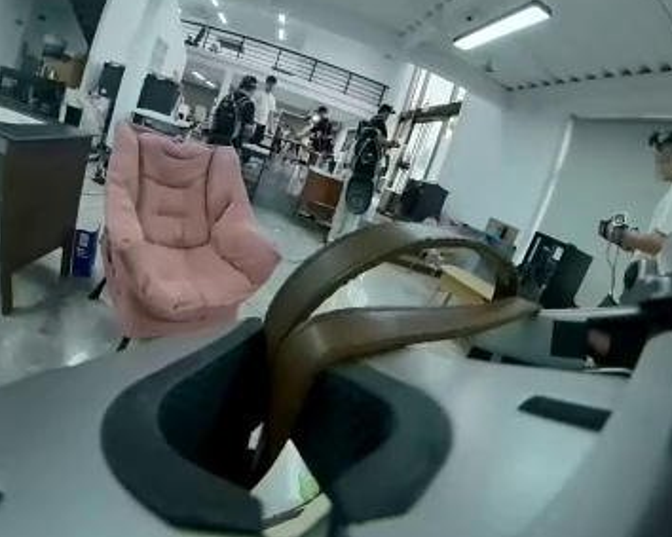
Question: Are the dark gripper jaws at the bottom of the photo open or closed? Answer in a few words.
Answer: Partly open

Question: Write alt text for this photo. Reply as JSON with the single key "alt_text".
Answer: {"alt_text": "Wrist-camera view of a gripper and a looped strap, with a padded armchair and several people in a bright workshop behind."}

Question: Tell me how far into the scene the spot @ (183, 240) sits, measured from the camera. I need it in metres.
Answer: About 1.10 meters.

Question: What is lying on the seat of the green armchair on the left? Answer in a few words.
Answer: The armchair is pink, and its seat is empty.

